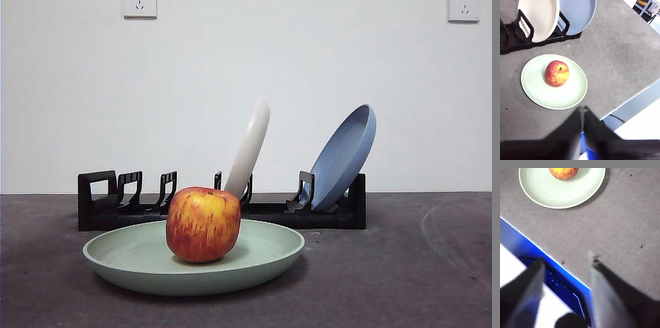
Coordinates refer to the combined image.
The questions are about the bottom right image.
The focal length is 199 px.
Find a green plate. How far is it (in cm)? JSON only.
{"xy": [589, 175], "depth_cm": 46.0}
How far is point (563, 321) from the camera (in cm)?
23.1
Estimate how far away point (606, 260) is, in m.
0.40
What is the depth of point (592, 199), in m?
0.45
